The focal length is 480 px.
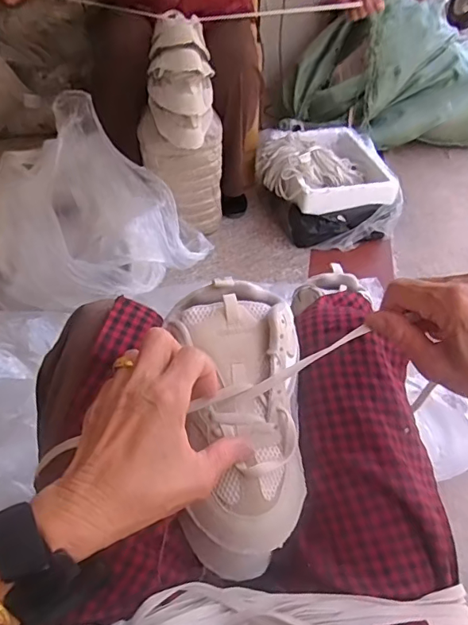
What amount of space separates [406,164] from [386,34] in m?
0.371

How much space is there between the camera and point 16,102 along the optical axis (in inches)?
61.65

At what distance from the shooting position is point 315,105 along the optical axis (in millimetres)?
1636

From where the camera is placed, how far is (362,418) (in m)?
0.378

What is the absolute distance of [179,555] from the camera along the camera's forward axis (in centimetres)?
35.7

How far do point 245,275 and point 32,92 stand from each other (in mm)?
974

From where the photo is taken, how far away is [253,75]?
1.118 meters

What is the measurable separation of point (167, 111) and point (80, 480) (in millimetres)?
935

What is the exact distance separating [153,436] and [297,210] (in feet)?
3.380

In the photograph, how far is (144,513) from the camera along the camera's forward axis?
0.903 ft

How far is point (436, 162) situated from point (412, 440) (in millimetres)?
1488

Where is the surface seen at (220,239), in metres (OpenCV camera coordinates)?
(-0.036, -0.191, 1.305)

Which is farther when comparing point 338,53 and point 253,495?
point 338,53

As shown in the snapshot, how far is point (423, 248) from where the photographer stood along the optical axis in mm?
1374

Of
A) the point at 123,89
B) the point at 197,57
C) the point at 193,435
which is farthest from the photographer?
the point at 123,89

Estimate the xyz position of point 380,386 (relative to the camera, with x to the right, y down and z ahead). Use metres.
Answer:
(0.121, 0.061, 0.397)

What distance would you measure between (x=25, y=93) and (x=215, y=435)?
1.566m

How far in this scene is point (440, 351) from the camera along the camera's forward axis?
1.098 ft

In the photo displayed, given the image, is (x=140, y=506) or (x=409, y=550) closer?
(x=140, y=506)

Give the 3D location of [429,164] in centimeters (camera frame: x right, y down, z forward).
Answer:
(63.4, -47.6, 162.3)

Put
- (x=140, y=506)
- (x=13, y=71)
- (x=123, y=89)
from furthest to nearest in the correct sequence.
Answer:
(x=13, y=71) > (x=123, y=89) > (x=140, y=506)

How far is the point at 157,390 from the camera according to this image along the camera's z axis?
301mm

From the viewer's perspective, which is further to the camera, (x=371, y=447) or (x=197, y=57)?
(x=197, y=57)
